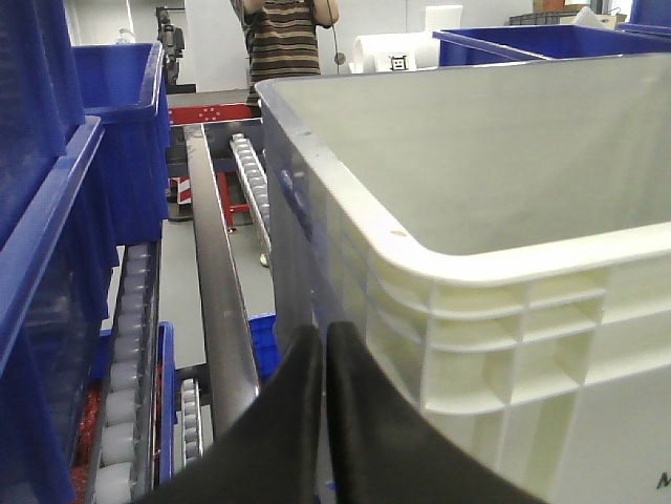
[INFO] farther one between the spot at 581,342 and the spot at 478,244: The spot at 478,244
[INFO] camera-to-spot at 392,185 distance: 422 millimetres
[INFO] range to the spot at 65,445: 350 millimetres
